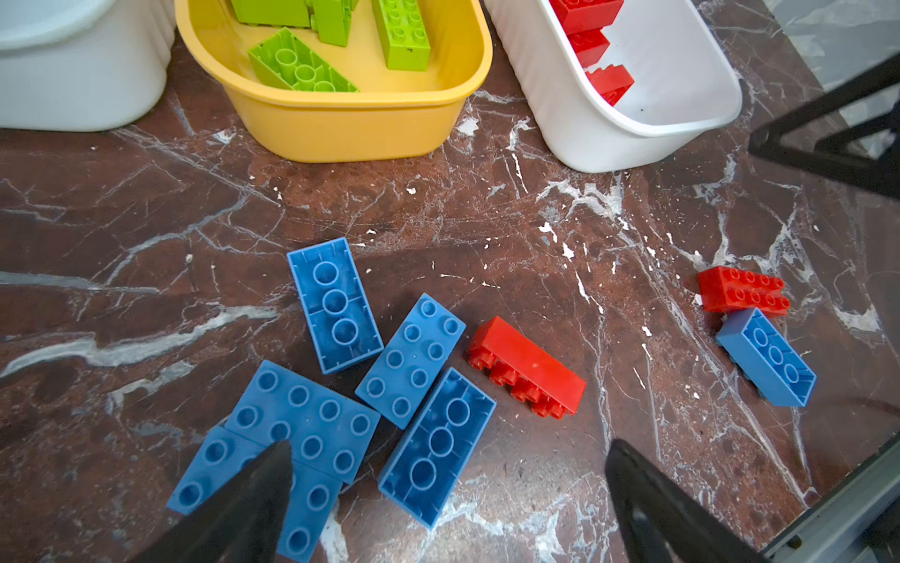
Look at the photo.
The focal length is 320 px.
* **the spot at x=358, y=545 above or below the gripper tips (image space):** Below.
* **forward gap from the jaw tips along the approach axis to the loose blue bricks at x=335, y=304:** 0.09 m.
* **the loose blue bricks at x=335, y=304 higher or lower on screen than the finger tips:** Higher.
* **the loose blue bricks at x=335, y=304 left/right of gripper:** Left.
